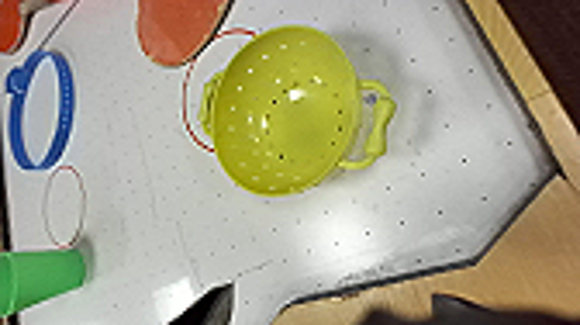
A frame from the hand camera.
open gripper how much for the yellow-green perforated bowl at pixel 281,112? Reply in plain English. Answer: A grasp on the yellow-green perforated bowl at pixel 281,112 requires a jaw opening of about 11.9 cm.
